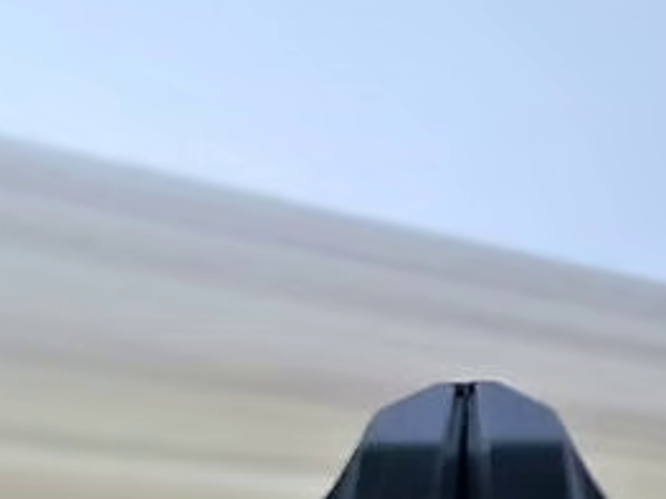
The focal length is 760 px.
Quick one: depth of pixel 360,464? 2.9in
Estimate how far pixel 500,487 lies from pixel 360,464 in the physical scene. 0.6in
Is pixel 500,487 less than 4in from the camera? Answer yes or no. yes
How far does pixel 555,424 lie from the point of view of this shot? 3.1in
What's the camera's distance to pixel 533,409? 3.2in
